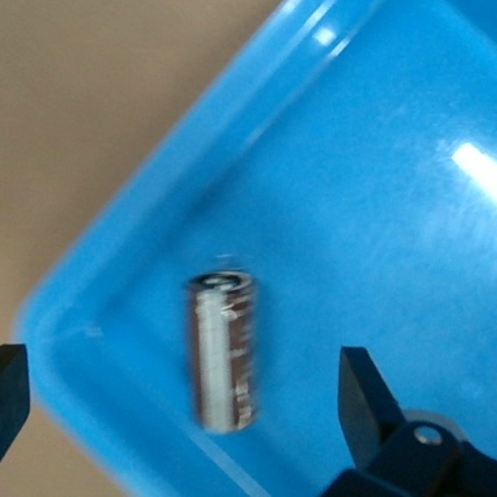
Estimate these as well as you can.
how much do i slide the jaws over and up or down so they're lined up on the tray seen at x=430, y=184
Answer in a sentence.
The lateral and vertical move bringing the gripper in line with the tray is 9.8 centimeters to the right and 5.4 centimeters up.
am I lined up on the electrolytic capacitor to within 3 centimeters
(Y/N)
Y.
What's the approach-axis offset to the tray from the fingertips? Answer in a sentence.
The gripper's remaining advance to be level with the tray is 5.8 centimeters.
